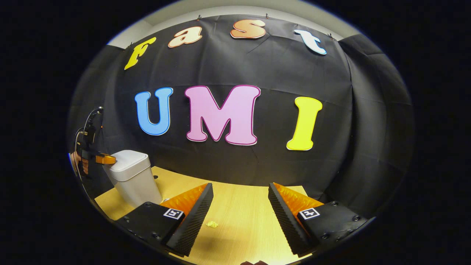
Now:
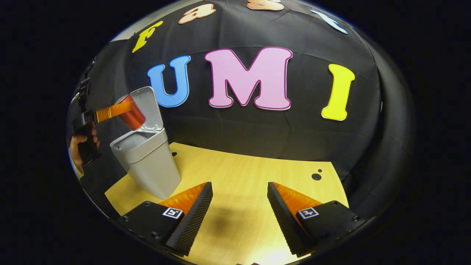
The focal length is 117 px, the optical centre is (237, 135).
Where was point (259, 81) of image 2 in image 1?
[229, 119]
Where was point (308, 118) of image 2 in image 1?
[274, 150]
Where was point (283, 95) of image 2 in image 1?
[250, 132]
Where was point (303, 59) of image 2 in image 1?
[270, 95]
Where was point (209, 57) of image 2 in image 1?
[189, 93]
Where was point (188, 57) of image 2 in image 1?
[171, 89]
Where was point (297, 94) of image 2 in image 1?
[265, 129]
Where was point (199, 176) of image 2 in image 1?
hidden
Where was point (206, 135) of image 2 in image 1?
[183, 163]
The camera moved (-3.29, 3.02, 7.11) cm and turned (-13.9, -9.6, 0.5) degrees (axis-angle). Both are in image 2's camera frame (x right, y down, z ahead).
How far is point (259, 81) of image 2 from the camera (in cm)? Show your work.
Same point in image 1: (229, 119)
Lens distortion: too large to triangulate
Depth ≈ 36.8 cm
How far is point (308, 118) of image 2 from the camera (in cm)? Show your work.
Same point in image 1: (274, 150)
Lens distortion: too large to triangulate
Depth ≈ 39.8 cm
